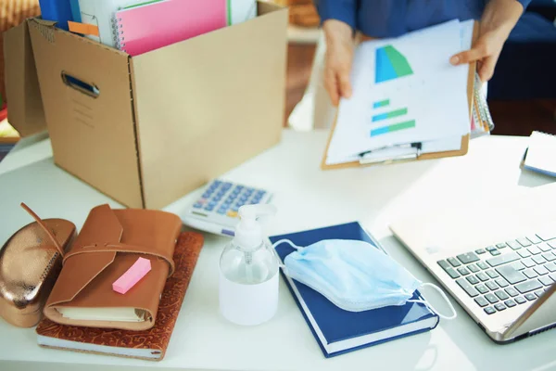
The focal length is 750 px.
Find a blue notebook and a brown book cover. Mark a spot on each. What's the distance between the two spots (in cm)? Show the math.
Blue notebook: pixel (346, 322), depth ≈ 89.5 cm
Brown book cover: pixel (129, 338), depth ≈ 86.3 cm
Offset in the image plane ≈ 25.3 cm
Depth offset = 89.5 - 86.3 = 3.2 cm
Straight-line distance = √(offset in the image plane² + depth offset²) = √(25.3² + 3.2²) = 25.5 cm
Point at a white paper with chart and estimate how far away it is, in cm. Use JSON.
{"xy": [404, 93], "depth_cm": 114.8}
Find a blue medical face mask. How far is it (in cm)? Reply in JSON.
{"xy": [355, 275], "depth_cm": 93.9}
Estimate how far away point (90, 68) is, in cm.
101.8
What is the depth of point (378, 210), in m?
1.133
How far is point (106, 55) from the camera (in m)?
0.982
